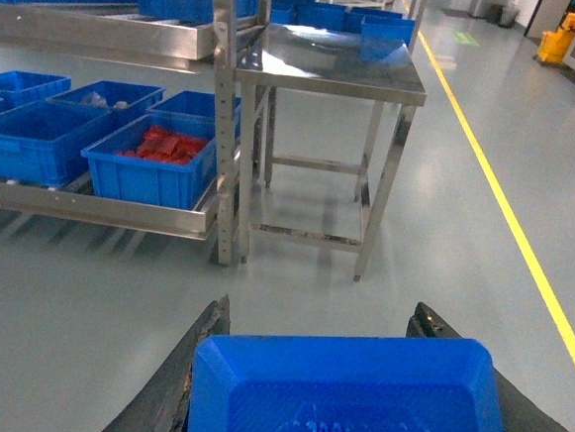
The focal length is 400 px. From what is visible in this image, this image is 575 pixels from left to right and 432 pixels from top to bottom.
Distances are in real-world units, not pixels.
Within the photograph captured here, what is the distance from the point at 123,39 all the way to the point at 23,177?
0.69 m

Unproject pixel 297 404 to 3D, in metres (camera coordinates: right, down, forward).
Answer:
(0.002, 0.029, 0.059)

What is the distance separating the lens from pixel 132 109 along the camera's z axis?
5.579ft

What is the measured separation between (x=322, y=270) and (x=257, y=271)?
10.30 inches

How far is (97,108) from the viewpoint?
1.61 m

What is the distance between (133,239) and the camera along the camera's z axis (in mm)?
1672

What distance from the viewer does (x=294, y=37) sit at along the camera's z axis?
1493 mm

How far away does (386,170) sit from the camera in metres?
1.27

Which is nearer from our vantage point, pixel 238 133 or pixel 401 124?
pixel 401 124

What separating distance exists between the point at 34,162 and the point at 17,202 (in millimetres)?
147

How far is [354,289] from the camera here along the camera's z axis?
1557 mm

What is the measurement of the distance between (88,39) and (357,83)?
694 millimetres

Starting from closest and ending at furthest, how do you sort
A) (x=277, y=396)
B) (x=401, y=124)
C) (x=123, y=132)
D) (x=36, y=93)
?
(x=277, y=396), (x=401, y=124), (x=123, y=132), (x=36, y=93)

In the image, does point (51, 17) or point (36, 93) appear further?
point (36, 93)

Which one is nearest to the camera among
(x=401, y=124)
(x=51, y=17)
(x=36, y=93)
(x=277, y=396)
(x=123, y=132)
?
(x=277, y=396)

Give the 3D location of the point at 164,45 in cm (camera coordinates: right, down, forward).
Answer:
(-29.0, -40.5, 95.6)

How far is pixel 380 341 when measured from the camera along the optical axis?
0.07 m

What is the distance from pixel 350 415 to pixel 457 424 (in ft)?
0.05

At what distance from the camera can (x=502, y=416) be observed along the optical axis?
6.2 centimetres

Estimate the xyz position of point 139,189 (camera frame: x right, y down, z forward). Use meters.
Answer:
(-0.466, -0.082, 1.259)

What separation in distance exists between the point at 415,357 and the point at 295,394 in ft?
0.07

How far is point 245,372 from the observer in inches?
2.36

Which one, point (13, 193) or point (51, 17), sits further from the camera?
point (13, 193)
